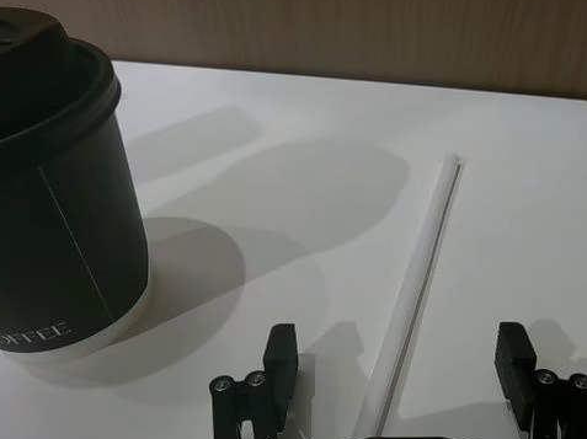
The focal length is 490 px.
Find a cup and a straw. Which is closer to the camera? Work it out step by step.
Cup: at (37, 191), depth ≈ 13.3 cm
Straw: at (420, 268), depth ≈ 22.1 cm
Depths: 13.3 < 22.1
Closer: cup
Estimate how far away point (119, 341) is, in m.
0.191
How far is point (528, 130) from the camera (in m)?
0.308
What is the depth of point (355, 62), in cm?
35.4
